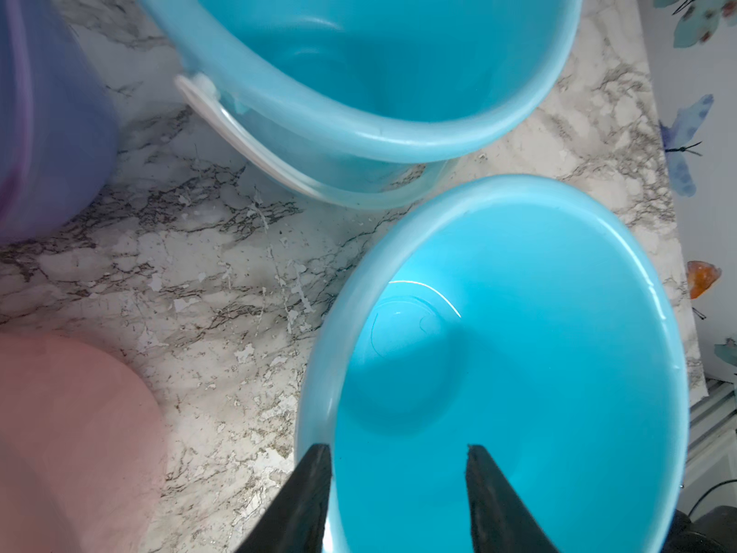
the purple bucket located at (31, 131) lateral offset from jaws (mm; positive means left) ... 141
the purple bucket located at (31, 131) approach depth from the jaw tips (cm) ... 7.1
